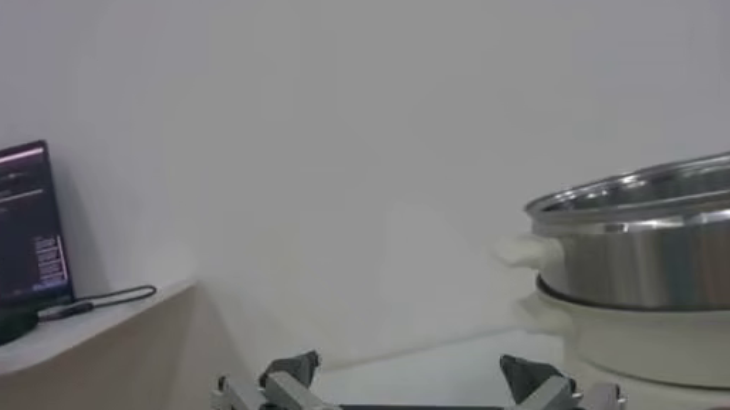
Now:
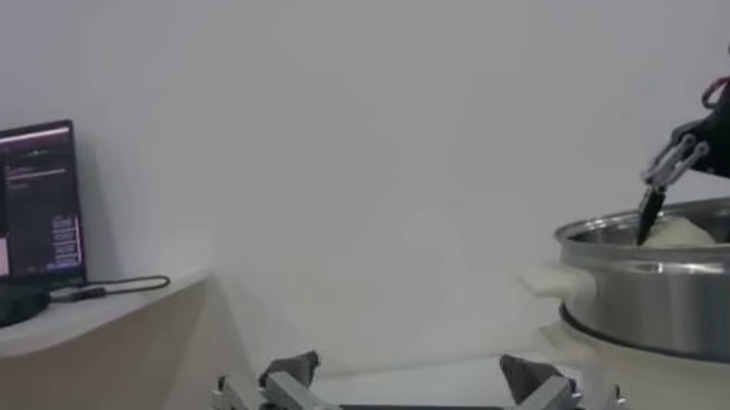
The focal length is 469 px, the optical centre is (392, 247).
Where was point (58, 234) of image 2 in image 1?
[42, 255]
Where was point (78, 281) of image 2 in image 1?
[66, 299]
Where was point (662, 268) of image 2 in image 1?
[627, 228]
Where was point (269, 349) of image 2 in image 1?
[262, 349]
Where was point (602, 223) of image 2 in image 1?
[572, 194]
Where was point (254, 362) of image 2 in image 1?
[250, 363]
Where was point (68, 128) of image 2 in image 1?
[43, 148]
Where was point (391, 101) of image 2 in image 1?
[360, 94]
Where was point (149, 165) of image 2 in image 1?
[127, 178]
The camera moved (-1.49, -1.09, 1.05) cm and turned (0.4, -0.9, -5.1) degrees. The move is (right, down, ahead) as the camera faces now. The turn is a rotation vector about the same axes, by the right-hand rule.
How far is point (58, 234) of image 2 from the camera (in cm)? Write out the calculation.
In image 1: (42, 255)
Lens distortion: small
Corrected for the turn = (42, 255) rotated by (-0.4, 0.9, 5.1) degrees = (54, 228)
Parallax in y = 228 - 234 = -6 px, too small to triangulate
Depth by eye ≈ 71.7 cm
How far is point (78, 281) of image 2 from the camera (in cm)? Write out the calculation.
In image 1: (66, 299)
Lens distortion: small
Corrected for the turn = (66, 299) rotated by (-0.4, 0.9, 5.1) degrees = (73, 273)
Parallax in y = 273 - 281 = -8 px, too small to triangulate
Depth by eye ≈ 70.4 cm
